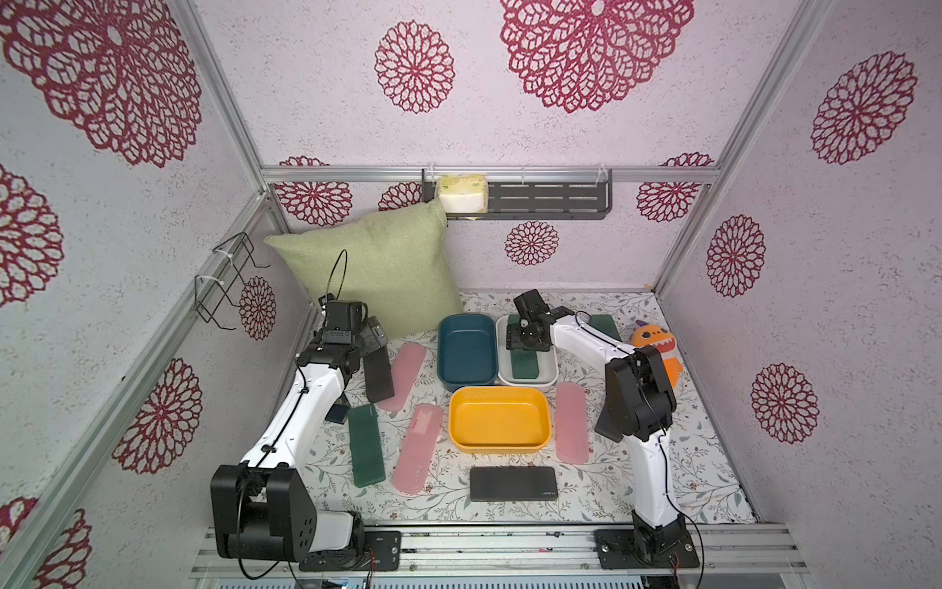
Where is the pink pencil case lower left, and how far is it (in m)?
(413, 460), 0.876 m
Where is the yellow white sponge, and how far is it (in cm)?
(462, 193), 91.7 cm
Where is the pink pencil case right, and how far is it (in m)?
(571, 441), 0.908 m
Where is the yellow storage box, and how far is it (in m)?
(483, 419), 0.947 m
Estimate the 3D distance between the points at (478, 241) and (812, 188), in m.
0.776
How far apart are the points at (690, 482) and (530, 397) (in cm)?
40.8
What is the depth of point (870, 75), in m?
0.617
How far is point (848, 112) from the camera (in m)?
0.654
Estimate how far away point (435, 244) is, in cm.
88.5
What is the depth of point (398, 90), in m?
0.816
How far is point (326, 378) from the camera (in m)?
0.545
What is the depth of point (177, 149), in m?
0.697
